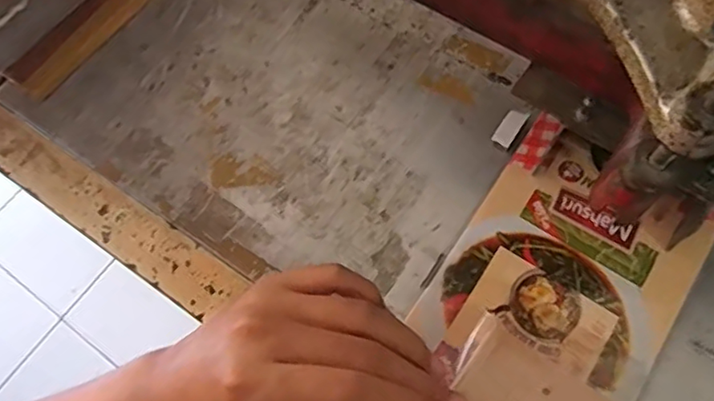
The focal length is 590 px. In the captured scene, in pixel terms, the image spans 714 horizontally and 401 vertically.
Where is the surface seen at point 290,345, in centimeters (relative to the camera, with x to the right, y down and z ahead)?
(-2.9, 6.3, 25.5)

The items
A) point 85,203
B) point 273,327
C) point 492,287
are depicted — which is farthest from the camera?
point 85,203

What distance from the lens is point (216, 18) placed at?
0.422m

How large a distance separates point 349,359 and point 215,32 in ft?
0.878

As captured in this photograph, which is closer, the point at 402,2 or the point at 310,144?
the point at 310,144

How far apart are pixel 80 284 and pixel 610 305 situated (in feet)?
4.106

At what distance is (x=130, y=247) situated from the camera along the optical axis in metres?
0.365

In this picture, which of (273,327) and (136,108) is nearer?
(273,327)

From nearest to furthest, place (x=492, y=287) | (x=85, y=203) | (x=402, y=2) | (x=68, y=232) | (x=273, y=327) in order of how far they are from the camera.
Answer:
(x=273, y=327), (x=492, y=287), (x=85, y=203), (x=402, y=2), (x=68, y=232)

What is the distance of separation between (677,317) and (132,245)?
0.323m

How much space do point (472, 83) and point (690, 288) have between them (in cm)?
18.1

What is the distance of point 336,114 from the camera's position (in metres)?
0.388

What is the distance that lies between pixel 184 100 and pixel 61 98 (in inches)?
3.38

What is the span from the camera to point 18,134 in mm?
397

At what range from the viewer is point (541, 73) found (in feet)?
1.130

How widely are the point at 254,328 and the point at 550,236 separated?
18.6 cm

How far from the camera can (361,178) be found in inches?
14.55

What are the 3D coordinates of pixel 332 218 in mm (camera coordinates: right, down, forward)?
(-15, 11, 361)

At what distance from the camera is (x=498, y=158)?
37.0 cm

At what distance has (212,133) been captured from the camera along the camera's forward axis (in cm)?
38.7

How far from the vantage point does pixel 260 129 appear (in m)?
0.387

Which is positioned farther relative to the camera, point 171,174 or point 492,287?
point 171,174

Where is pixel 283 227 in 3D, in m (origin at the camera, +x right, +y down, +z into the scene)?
(-0.045, 0.017, 0.361)
